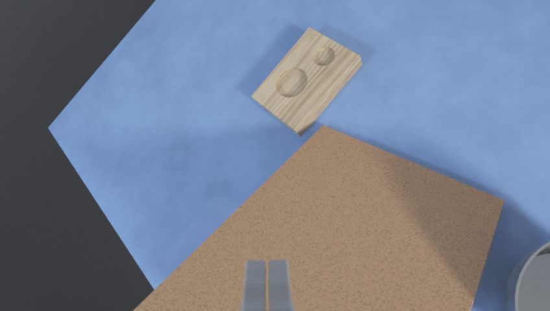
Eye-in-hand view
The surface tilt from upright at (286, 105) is 90 degrees.
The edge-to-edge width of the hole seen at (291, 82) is 3 centimeters.
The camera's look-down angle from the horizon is 63 degrees.
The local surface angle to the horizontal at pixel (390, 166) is 35 degrees.
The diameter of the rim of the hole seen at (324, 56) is 2 centimeters.
